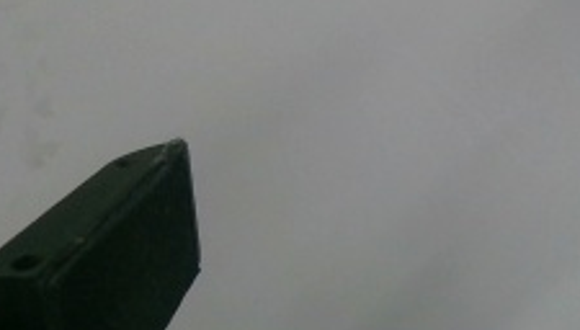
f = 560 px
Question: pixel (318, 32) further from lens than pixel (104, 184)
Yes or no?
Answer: Yes

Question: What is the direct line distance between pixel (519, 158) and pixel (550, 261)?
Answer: ~3.8 cm

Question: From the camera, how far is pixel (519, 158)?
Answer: ~18.3 cm

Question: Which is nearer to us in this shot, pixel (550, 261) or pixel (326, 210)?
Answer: Pixel (550, 261)

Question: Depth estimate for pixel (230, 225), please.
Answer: ~19.1 cm

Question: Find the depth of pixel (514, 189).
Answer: ~17.7 cm

